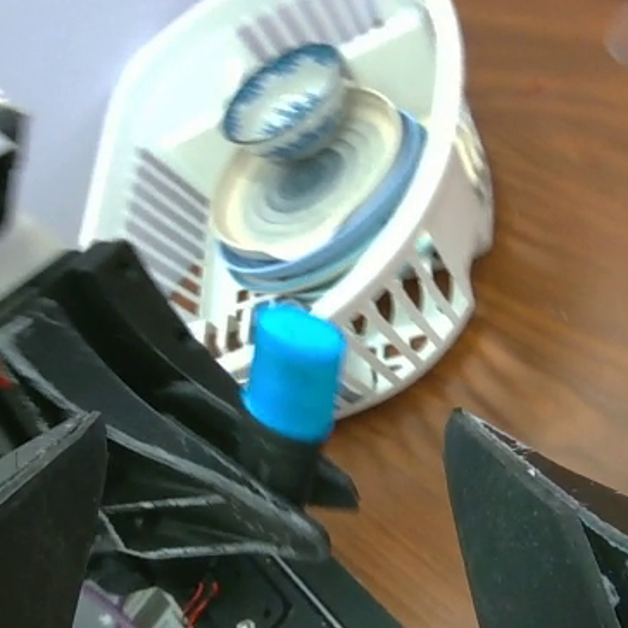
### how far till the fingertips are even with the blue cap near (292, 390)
2.7 cm in the pointing direction.

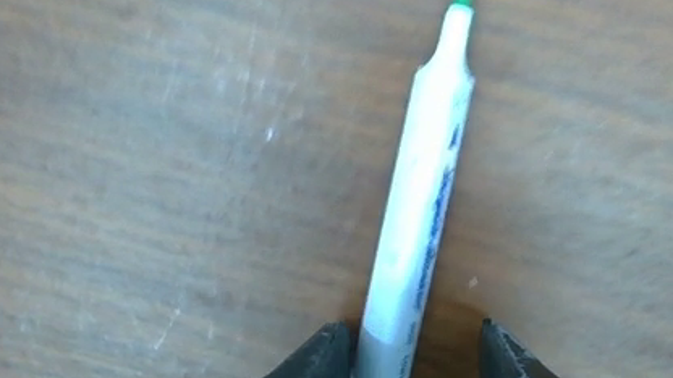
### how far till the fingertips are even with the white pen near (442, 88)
3.5 cm in the pointing direction.

